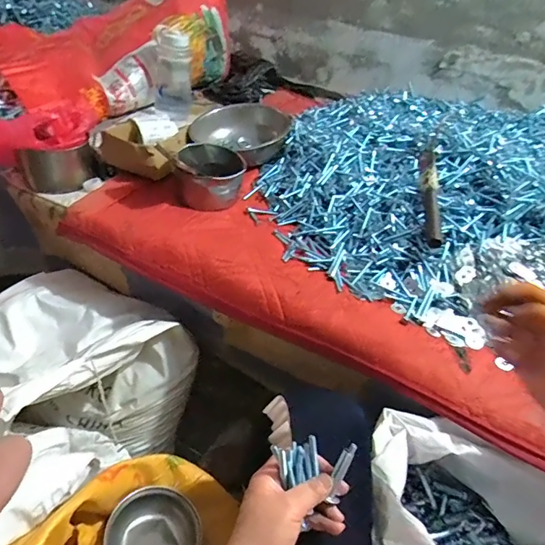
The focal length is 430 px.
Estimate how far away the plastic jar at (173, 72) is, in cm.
110.0
